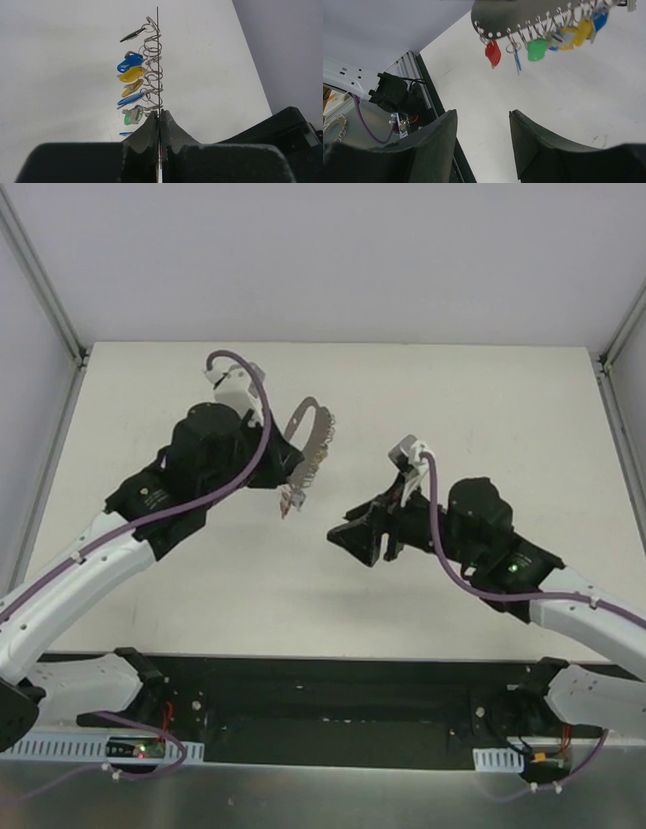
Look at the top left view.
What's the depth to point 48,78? approx. 33.5cm
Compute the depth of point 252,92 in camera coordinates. approx. 62.0cm
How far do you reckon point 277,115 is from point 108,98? approx. 32.2cm
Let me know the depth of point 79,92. approx. 35.5cm
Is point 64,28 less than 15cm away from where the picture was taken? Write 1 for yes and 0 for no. 0
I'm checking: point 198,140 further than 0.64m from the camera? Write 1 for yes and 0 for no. 0
